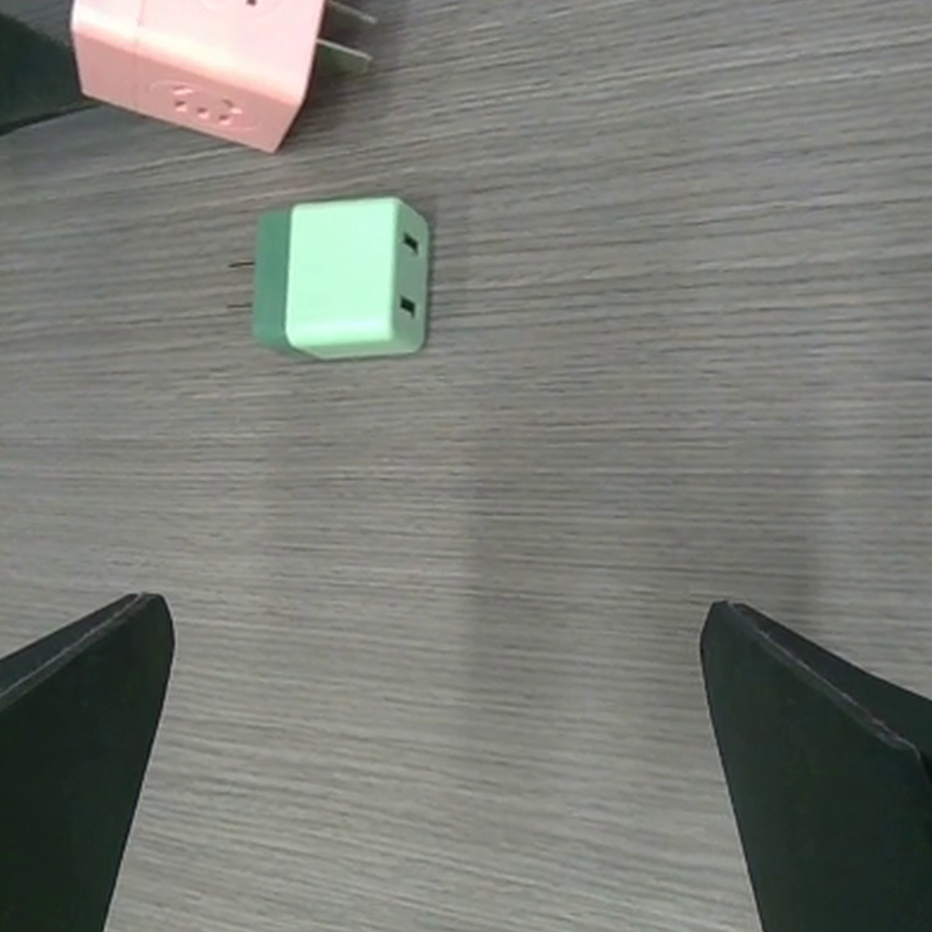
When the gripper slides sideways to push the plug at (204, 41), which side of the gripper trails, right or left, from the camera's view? right
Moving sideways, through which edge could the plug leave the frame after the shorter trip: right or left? left
